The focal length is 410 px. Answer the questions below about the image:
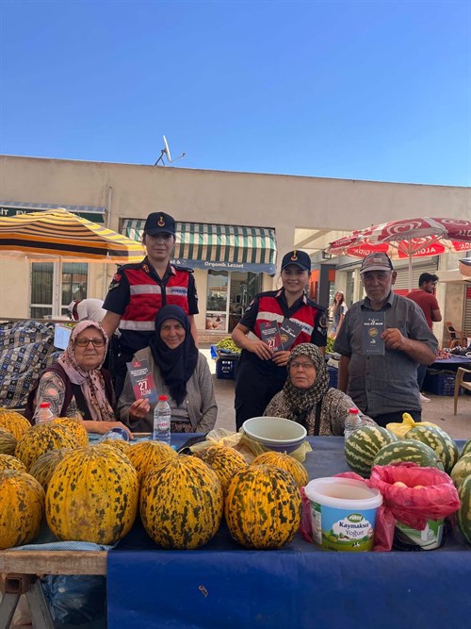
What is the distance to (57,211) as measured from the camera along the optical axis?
23.1 ft

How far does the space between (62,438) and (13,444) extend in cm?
24

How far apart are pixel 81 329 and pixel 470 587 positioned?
246cm

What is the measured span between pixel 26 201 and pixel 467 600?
1520 cm

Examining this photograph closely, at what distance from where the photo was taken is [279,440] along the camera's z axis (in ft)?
6.63

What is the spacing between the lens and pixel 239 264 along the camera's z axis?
44.3 ft

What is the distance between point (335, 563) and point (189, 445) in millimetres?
1008

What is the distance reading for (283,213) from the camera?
14383 millimetres

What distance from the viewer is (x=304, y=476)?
1.68m

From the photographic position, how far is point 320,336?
344cm

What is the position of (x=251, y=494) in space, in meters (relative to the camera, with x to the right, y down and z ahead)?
(0.05, 0.58, 1.32)

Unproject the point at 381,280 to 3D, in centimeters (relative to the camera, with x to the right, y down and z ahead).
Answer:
(111, -26, 316)

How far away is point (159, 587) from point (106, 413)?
1.85 m

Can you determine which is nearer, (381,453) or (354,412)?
(381,453)

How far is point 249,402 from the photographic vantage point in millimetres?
3428

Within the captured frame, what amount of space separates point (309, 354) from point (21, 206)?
1350 centimetres

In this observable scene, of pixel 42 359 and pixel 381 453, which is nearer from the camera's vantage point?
pixel 381 453

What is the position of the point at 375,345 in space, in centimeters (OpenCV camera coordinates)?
(99, 22, 293)

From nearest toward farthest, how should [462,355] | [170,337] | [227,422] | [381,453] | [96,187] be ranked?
[381,453] → [170,337] → [227,422] → [462,355] → [96,187]

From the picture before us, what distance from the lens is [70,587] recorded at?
1.46 m

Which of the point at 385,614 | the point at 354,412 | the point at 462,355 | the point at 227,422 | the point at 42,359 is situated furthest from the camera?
the point at 462,355

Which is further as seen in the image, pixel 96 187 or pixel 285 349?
pixel 96 187

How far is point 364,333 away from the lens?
298cm
